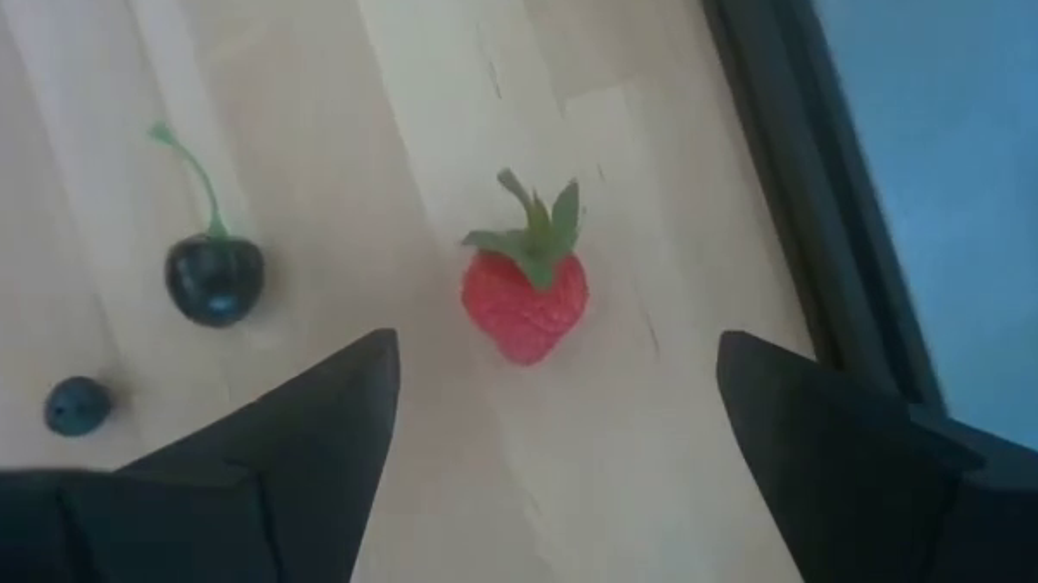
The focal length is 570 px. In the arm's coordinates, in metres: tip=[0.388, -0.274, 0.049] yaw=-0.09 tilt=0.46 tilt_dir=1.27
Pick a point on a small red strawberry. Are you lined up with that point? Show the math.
Small red strawberry: pixel (525, 288)
Where the gripper would land: (517, 355)
Offset right in the picture ≈ -0.001 m
Offset up in the picture ≈ 0.017 m
Picture right, in the arm's axes = (cos(yaw), sin(yaw)) = (cos(-0.09), sin(-0.09)) = (0.996, -0.090)
Picture up, in the arm's axes = (-sin(yaw), cos(yaw)) = (0.090, 0.996)
Move = offset right × picture right + offset up × picture up = -0.001 × (0.996, -0.090) + 0.017 × (0.090, 0.996) = (0.001, 0.017) m
New position = tip + move = (0.388, -0.274) + (0.001, 0.017) = (0.389, -0.257) m
Distance to move = √(0.001² + 0.017²) = 0.017 m
Lined up (within 0.02 m)? 0.017 < 0.02, so yes
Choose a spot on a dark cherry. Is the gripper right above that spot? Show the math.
Dark cherry: pixel (214, 264)
Where the gripper would land: (517, 355)
Offset right in the picture ≈ -0.077 m
Offset up in the picture ≈ 0.023 m
Picture right, in the arm's axes = (cos(yaw), sin(yaw)) = (cos(-0.09), sin(-0.09)) = (0.996, -0.090)
Picture up, in the arm's axes = (-sin(yaw), cos(yaw)) = (0.090, 0.996)
Move = offset right × picture right + offset up × picture up = -0.077 × (0.996, -0.090) + 0.023 × (0.090, 0.996) = (-0.075, 0.030) m
New position = tip + move = (0.388, -0.274) + (-0.075, 0.030) = (0.313, -0.244) m
Distance to move = √((-0.075)² + 0.030²) = 0.081 m
Lined up (within 0.02 m)? 0.081 ≥ 0.02, so no
